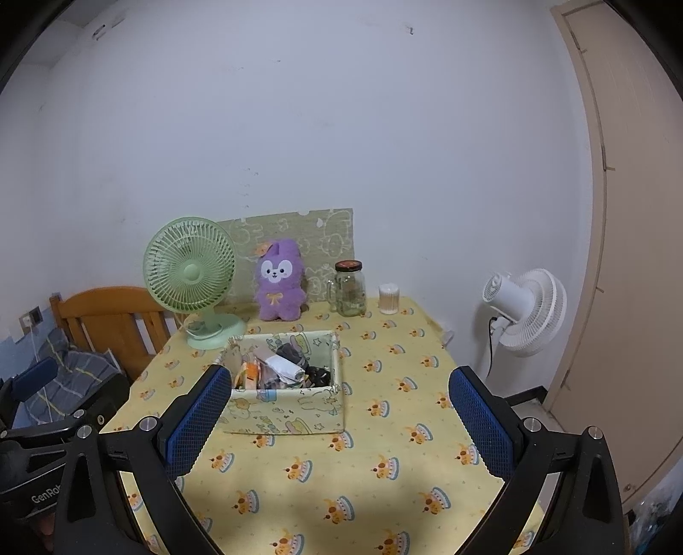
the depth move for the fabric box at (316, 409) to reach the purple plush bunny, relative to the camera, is farther
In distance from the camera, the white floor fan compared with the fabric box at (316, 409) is farther.
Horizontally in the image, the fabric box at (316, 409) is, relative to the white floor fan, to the left.
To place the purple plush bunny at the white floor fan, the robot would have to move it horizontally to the right in the image.
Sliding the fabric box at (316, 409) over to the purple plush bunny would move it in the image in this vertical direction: up.
